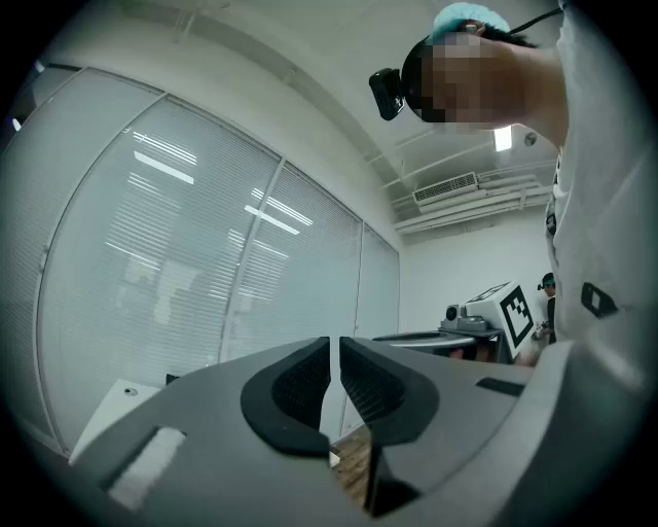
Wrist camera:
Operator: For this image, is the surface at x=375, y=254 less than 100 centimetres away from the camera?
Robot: No
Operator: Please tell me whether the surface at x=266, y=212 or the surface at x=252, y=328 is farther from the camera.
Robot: The surface at x=266, y=212
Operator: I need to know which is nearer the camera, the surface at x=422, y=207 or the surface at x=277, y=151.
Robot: The surface at x=277, y=151
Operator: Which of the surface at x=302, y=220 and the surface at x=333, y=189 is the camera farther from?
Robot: The surface at x=333, y=189
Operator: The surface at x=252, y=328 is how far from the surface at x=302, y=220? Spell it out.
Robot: Eighty-six centimetres
